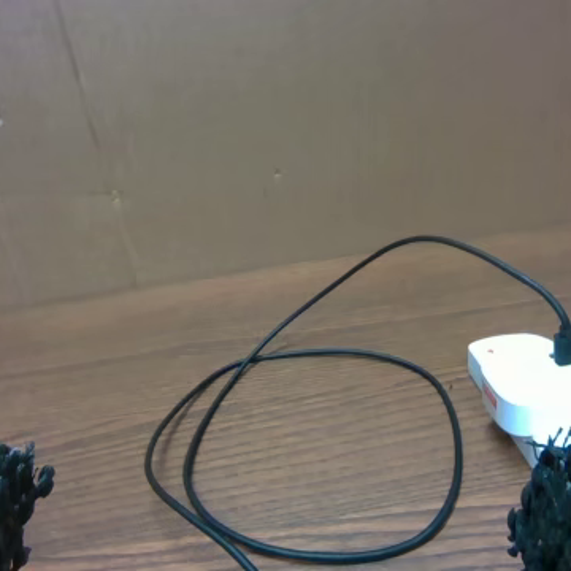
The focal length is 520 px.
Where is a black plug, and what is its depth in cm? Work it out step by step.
Pixel: (568, 338)
Edges: (567, 324), (567, 364)
Size in the image = 364 - 324 = 40 px
True size ≈ 2.4 cm
Distance from the camera = focal length * true size / size in the image = 520 * 2.4 / 40 = 31.2 cm
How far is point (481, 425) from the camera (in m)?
0.35
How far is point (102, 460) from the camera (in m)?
0.39
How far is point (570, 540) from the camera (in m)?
0.08
